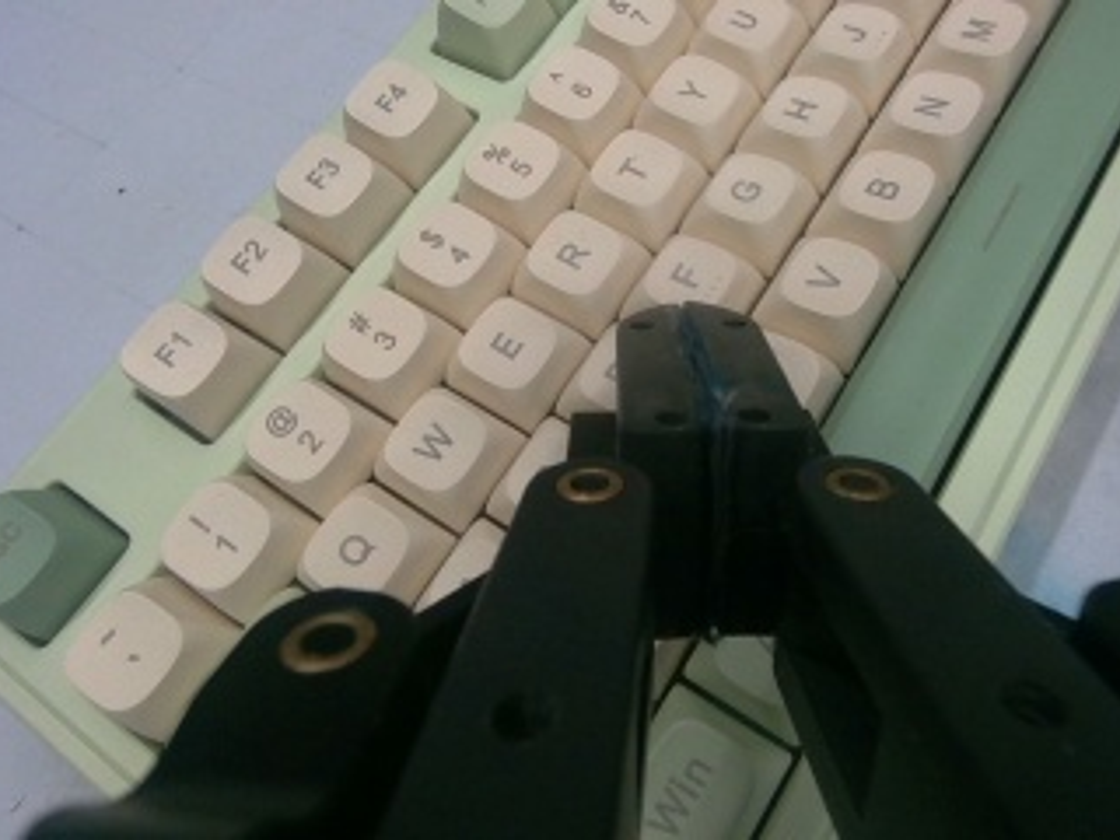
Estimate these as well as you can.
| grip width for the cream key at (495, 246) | 0.017m |
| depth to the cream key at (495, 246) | 0.124m |
